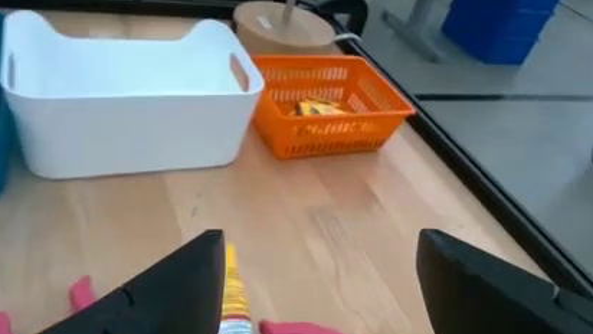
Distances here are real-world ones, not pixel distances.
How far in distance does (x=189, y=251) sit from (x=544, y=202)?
230.6 cm

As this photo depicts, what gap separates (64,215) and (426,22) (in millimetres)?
3546

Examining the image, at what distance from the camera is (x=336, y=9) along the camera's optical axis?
2.397 feet

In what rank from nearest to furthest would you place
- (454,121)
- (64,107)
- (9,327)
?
(9,327)
(64,107)
(454,121)

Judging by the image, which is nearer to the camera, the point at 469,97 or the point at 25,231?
the point at 25,231

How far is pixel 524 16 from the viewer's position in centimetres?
301.9

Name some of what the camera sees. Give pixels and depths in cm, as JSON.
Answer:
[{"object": "yellow-orange packet", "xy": [232, 324], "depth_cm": 28.3}, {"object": "white tray", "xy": [123, 101], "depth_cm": 32.9}]

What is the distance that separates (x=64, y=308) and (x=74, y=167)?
0.118 meters

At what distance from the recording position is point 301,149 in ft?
1.471

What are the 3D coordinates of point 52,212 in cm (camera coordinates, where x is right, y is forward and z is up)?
(-18.0, 33.3, -3.3)

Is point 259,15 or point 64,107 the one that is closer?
point 64,107

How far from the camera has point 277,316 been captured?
31.6 centimetres

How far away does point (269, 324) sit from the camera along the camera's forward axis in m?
0.296

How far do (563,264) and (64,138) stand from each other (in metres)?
0.421

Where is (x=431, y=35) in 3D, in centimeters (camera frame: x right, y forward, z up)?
(95.1, 334.9, 93.6)

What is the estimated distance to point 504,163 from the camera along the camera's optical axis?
2274mm

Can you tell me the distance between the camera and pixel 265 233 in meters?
0.371

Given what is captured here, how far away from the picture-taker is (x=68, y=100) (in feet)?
1.018
